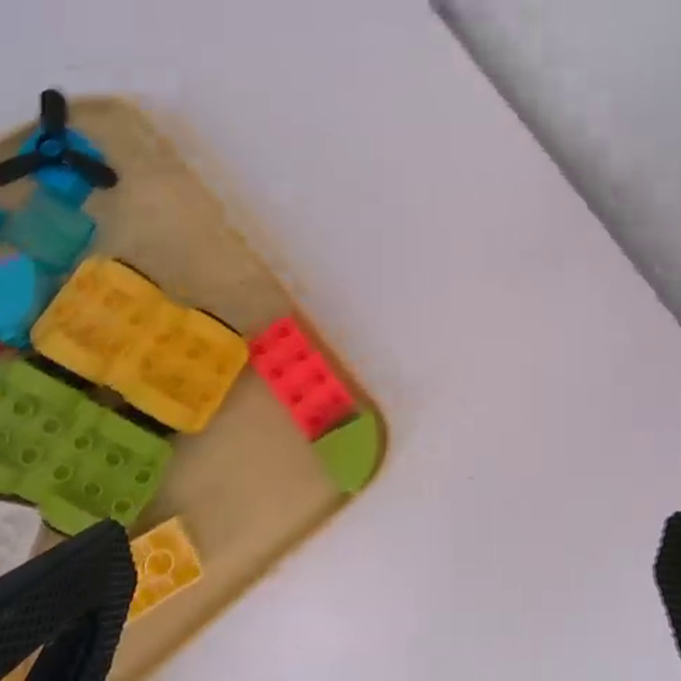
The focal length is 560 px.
If the small yellow brick seen at (165, 565) were spun around to face directly toward the red brick seen at (301, 378), which side of the picture would it be facing, right or left? -> right
Which sits closer to the frame's left border: the small yellow brick seen at (165, 565) or the green curved block seen at (349, 450)? -> the small yellow brick
